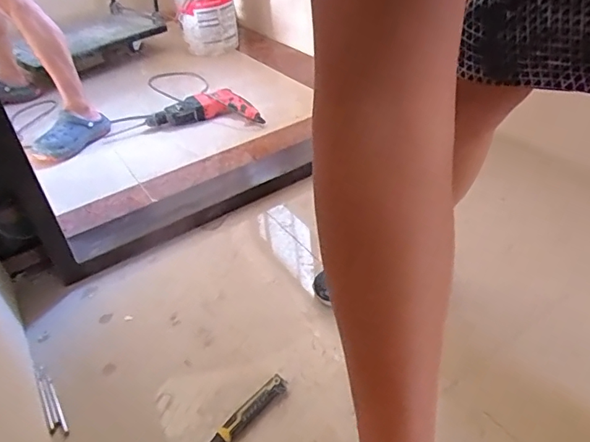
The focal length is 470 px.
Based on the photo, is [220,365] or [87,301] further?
[87,301]

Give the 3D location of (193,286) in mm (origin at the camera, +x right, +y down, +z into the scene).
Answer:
(-228, 146, 1060)

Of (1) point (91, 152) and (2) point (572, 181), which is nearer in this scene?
(2) point (572, 181)

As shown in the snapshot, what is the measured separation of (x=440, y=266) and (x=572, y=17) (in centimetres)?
34.9

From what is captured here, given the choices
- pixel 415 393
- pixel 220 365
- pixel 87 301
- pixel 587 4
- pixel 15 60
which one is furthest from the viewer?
pixel 15 60

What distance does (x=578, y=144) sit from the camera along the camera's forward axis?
1072 millimetres

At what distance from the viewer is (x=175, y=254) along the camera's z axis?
1133 millimetres

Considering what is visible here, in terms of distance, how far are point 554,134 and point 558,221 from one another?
0.20 metres

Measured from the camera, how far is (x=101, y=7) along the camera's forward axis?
233.2 cm

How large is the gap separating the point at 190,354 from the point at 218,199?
0.46m

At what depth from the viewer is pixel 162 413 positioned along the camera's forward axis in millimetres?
837

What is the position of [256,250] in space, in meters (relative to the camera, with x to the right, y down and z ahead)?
(-0.095, 0.071, 1.149)

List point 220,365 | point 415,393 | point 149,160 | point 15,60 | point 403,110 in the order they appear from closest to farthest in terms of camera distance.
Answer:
point 403,110 < point 415,393 < point 220,365 < point 149,160 < point 15,60

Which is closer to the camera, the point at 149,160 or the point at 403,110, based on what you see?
the point at 403,110

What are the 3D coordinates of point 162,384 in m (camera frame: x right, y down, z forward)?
(-0.246, 0.303, 0.877)

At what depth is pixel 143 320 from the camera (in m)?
1.00

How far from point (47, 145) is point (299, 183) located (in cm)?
78.0

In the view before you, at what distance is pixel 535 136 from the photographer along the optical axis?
1.07 metres

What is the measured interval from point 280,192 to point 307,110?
459 mm

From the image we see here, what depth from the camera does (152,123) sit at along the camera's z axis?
1557 mm

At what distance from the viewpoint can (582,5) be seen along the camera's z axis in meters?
0.48

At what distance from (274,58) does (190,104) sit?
60.4 cm

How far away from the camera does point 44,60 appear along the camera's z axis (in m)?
1.33
